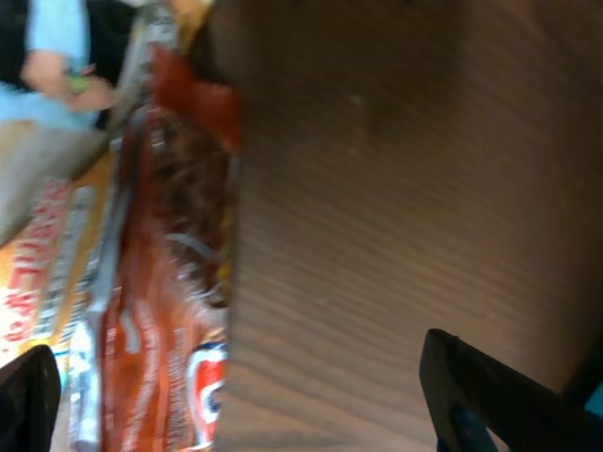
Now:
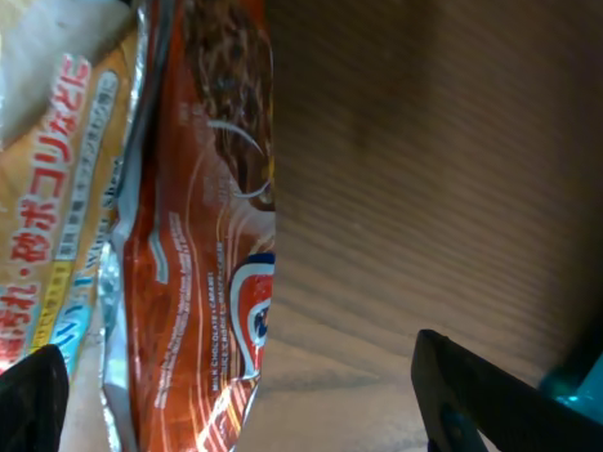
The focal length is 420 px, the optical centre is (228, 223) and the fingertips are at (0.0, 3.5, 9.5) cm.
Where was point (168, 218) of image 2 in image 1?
[136, 301]
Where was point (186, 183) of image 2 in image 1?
[148, 280]
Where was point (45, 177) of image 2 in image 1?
[25, 274]
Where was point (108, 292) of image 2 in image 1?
[83, 361]
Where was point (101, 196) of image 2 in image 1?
[76, 284]
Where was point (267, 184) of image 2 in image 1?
[219, 285]
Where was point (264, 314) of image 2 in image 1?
[217, 393]
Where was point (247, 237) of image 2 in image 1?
[200, 328]
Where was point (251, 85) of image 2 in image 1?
[205, 204]
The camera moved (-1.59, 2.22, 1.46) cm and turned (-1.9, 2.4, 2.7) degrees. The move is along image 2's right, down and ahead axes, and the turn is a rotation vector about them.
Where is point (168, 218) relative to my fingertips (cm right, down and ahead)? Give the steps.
Match in image 1: (136, 301)
Lens distortion: small
Without the rotation = (136, 301) rotated by (1.9, -2.4, -2.7) degrees = (121, 292)
Parallax in y = 292 - 218 = 74 px
Pixels from centre = 292 - 223 = 69 px
Depth = (focal length × move down - pixels from centre × move ahead) / parallax = (420 × 2.22 - 69 × 1.46) / 74 = (932.4 - 100.74) / 74 = 831.66 / 74 = 11.2 cm
Right of the camera = (x - centre x) × depth / focal length = (168 - 228) × 11.2 / 420 = -1.6 cm
Down from the camera = (y - centre y) × depth / focal length = (218 - 223) × 11.2 / 420 = -0.1 cm
Offset = (right, down, depth) - fingertips = (-1.6, -0.1, 11.2) - (0.0, 3.5, 9.5) = (-1.6, -3.6, 1.7) cm
Between the fingers? no
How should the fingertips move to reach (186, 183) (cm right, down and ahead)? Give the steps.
Match in image 1: (148, 280)
Lens distortion: small
Without the rotation = (148, 280) rotated by (1.9, -2.4, -2.7) degrees = (132, 270)
Parallax in y = 270 - 183 = 87 px
Pixels from centre = 270 - 223 = 47 px
Depth = (focal length × move down - pixels from centre × move ahead) / parallax = (420 × 2.22 - 47 × 1.46) / 87 = (932.4 - 68.62) / 87 = 863.78 / 87 = 9.9 cm
Right of the camera = (x - centre x) × depth / focal length = (186 - 228) × 9.9 / 420 = -1.0 cm
Down from the camera = (y - centre y) × depth / focal length = (183 - 223) × 9.9 / 420 = -0.9 cm
Offset = (right, down, depth) - fingertips = (-1.0, -0.9, 9.9) - (0.0, 3.5, 9.5) = (-1.0, -4.4, 0.4) cm
Between the fingers? no
